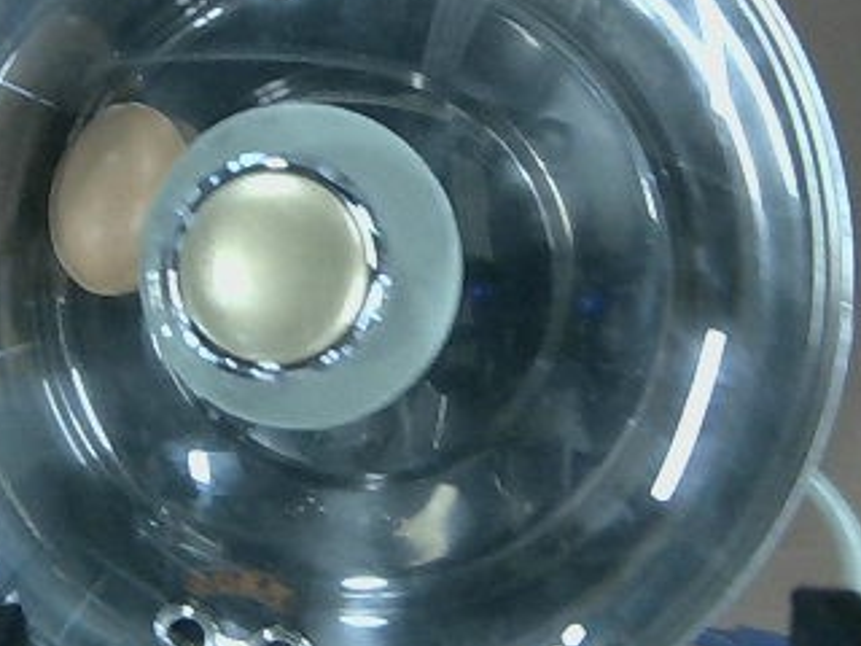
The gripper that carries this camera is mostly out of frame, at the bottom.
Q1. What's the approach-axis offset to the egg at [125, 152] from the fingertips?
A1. about 219 millimeters

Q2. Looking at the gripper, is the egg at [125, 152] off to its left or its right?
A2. left

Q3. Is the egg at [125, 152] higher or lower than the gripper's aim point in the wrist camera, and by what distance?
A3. 40 millimeters up

